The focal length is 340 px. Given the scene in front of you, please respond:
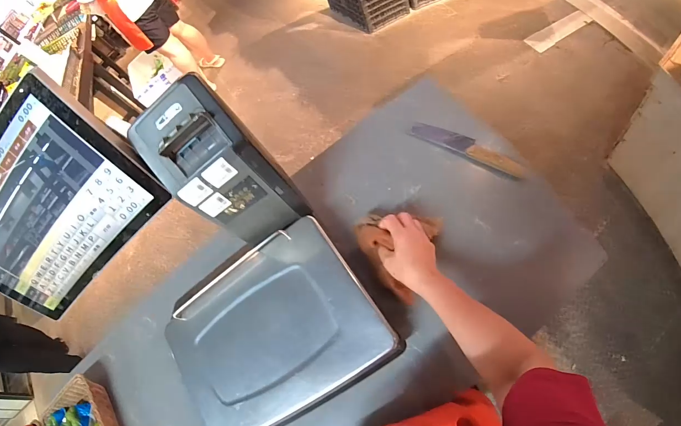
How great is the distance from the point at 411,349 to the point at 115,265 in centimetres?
180.7

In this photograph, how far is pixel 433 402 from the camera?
0.490 metres

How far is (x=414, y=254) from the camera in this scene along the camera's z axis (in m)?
0.481

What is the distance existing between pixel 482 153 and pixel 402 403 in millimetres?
486

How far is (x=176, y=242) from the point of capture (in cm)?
162.3

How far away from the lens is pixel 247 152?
404 millimetres

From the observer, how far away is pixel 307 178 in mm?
705

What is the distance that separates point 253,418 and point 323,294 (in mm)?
228

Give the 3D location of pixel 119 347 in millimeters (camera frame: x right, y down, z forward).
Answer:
(-559, 334, 679)

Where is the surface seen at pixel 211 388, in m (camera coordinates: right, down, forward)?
(-0.209, 0.287, 0.476)

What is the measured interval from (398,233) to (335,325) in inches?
6.53

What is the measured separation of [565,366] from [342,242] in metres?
1.023

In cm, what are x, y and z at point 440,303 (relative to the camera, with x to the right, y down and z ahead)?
(13.3, 11.7, 42.2)

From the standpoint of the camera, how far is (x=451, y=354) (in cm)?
51.0

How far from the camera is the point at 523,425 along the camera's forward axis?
0.706 feet

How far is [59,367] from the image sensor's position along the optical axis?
3.350 ft

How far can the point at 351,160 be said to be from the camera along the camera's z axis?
707 mm

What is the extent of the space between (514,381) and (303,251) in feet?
1.211
